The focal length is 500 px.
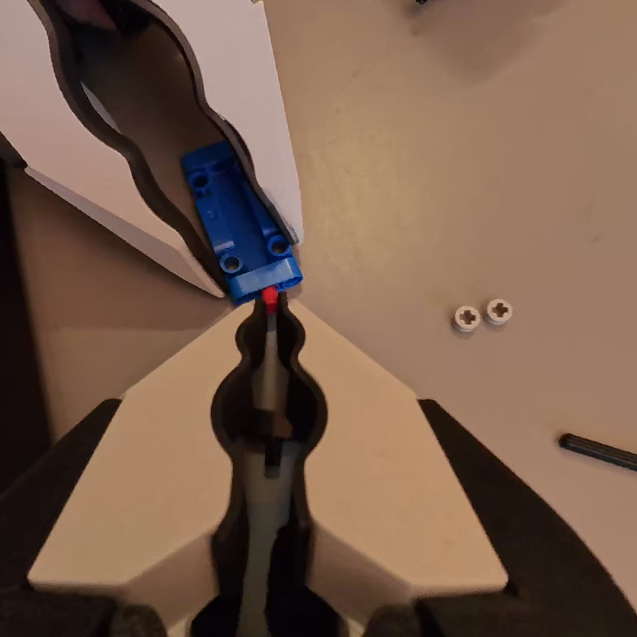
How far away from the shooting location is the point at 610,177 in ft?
0.585

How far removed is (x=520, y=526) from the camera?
0.238 ft

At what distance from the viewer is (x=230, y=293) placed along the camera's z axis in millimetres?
161

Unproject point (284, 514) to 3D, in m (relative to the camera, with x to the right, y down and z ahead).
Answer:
(-0.011, 0.057, 0.139)

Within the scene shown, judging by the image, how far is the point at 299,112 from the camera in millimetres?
184

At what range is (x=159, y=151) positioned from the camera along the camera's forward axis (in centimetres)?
17.8

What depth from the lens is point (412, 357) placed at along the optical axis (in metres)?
0.156

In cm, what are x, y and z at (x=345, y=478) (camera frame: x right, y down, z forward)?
(0.3, 2.6, 7.8)

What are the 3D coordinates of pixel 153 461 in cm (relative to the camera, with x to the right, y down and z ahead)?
(-2.7, 2.4, 7.7)

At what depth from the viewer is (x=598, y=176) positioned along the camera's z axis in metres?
0.178

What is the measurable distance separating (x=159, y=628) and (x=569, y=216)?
0.553 feet

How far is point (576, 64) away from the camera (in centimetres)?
19.3

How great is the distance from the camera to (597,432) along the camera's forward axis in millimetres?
150
